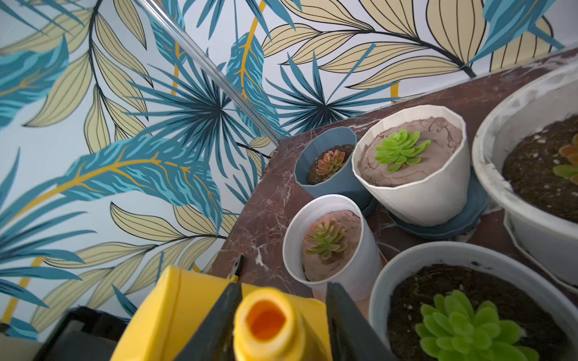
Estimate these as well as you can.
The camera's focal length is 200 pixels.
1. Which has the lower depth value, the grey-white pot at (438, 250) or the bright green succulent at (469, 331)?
The bright green succulent.
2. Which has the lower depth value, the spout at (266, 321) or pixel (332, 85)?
The spout at (266, 321).
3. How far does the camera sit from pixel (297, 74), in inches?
24.7 in.
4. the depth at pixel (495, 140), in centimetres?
19.5 cm.
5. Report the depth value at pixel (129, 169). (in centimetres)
59.9 cm.
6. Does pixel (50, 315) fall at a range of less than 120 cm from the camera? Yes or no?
Yes.
